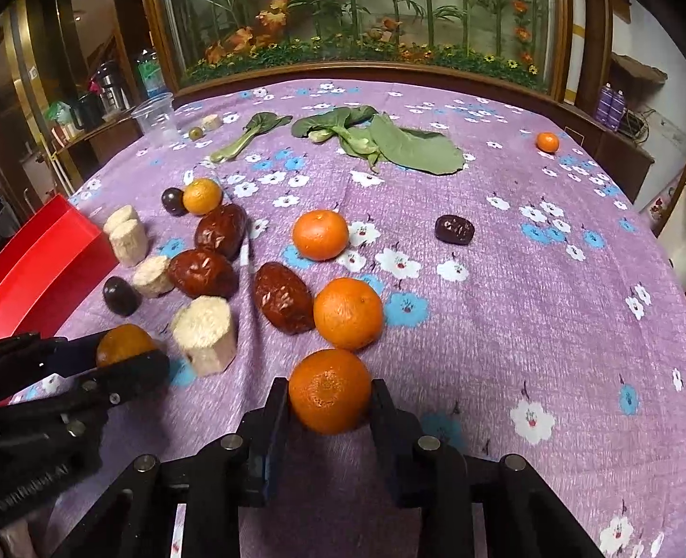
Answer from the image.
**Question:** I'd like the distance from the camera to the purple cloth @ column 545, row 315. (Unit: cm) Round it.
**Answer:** 15

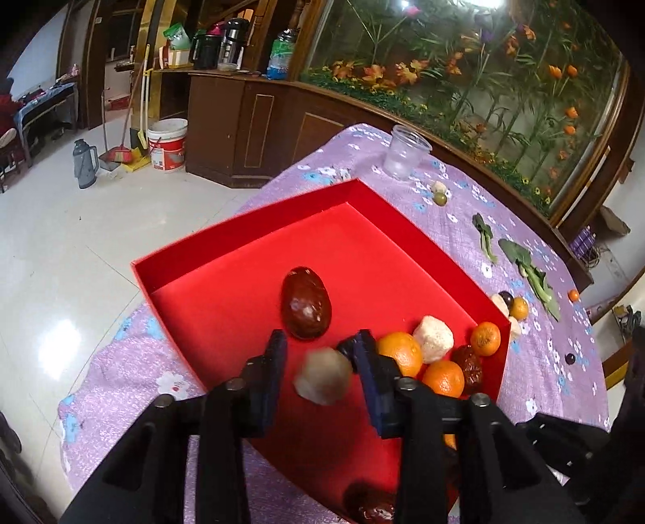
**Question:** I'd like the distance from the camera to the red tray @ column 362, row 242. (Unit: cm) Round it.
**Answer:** 24

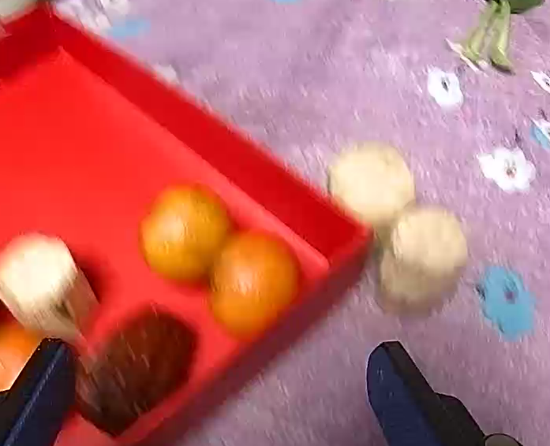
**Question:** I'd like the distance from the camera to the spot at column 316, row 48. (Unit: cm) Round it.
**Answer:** 26

